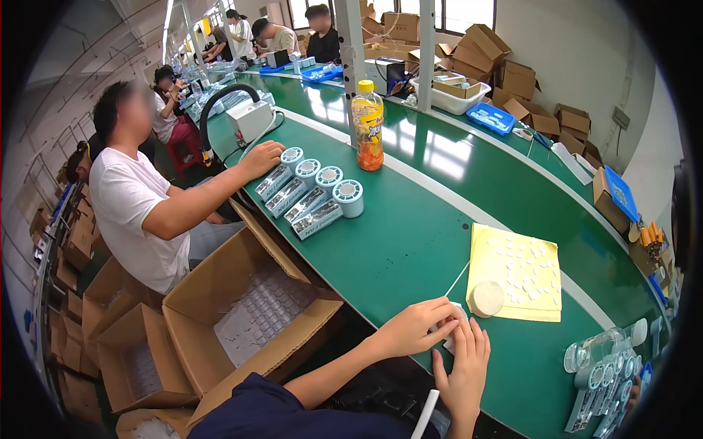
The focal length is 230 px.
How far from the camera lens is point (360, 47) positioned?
376 mm

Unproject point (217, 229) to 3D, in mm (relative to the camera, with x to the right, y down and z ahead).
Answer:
(-501, 52, 783)

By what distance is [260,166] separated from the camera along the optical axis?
1.858 ft

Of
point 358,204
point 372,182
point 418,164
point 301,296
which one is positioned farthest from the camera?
point 418,164

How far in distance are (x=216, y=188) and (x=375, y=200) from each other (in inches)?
15.22

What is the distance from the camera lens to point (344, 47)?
0.387m

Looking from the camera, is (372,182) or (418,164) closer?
(372,182)

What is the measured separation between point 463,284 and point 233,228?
2.610 ft

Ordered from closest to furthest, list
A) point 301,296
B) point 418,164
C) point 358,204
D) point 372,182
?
point 358,204, point 372,182, point 301,296, point 418,164

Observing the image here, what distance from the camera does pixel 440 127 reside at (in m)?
0.752

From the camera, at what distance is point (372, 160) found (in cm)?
51.4

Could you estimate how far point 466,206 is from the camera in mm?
447

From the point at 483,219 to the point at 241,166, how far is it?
0.603 m

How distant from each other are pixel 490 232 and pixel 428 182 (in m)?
0.191

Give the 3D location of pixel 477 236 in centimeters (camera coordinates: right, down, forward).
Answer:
(25.6, 4.0, 38.2)

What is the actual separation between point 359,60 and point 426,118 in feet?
1.479

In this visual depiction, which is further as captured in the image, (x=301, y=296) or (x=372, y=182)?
(x=301, y=296)

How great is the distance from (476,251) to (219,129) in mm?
1272

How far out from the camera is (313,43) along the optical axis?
1606mm

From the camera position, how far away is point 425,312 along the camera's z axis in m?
0.276

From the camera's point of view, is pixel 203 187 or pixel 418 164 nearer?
pixel 203 187

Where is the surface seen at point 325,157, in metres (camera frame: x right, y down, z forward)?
(-0.055, -0.162, 0.605)

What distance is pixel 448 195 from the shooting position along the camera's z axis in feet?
1.546
